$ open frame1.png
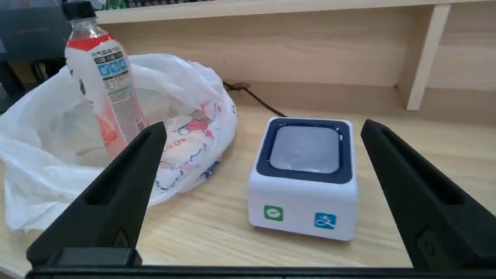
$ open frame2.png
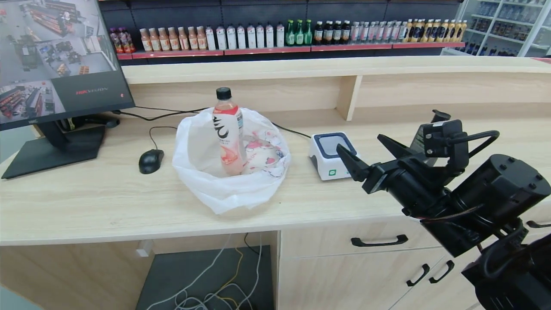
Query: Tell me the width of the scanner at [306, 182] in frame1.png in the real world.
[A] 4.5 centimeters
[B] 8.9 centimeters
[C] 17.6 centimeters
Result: B
